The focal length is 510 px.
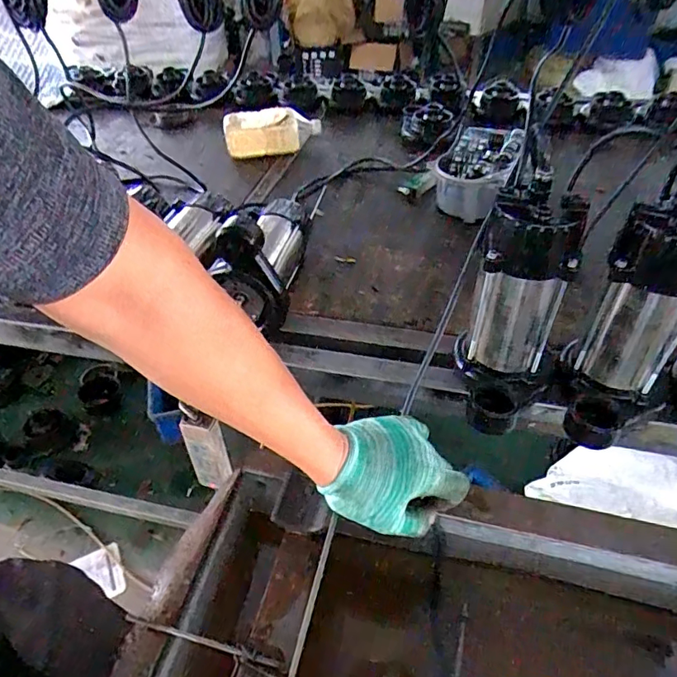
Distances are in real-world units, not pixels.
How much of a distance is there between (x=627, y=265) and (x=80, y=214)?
0.474 meters

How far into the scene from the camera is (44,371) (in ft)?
5.415

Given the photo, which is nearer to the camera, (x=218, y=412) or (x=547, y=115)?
(x=218, y=412)

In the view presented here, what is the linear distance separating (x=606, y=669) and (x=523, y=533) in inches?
8.02

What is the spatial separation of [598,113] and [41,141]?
52.64 inches

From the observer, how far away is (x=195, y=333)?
0.352 m

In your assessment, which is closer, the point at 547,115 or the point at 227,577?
the point at 227,577

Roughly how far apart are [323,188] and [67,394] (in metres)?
1.132

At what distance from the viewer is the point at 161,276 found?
327mm

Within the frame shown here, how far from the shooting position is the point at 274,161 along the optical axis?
1110 millimetres

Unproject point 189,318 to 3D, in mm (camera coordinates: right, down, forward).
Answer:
(-100, -14, 346)

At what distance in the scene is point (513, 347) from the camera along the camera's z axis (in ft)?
1.925

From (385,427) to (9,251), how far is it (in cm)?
35.4

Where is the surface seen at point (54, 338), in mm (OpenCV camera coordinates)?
(-420, 1, 761)

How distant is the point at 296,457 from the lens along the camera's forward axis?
0.451 meters

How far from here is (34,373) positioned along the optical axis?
163.5cm

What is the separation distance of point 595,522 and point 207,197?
82.5 centimetres

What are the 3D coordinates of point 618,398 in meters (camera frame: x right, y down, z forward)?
(0.314, 0.067, 0.577)

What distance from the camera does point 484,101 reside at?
4.469 ft

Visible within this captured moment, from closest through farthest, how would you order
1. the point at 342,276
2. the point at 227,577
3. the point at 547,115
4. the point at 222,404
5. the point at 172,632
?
the point at 222,404
the point at 172,632
the point at 227,577
the point at 342,276
the point at 547,115

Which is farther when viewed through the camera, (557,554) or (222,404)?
(557,554)

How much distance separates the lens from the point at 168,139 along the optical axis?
1206 mm

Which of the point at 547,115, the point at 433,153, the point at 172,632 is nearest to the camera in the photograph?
the point at 172,632
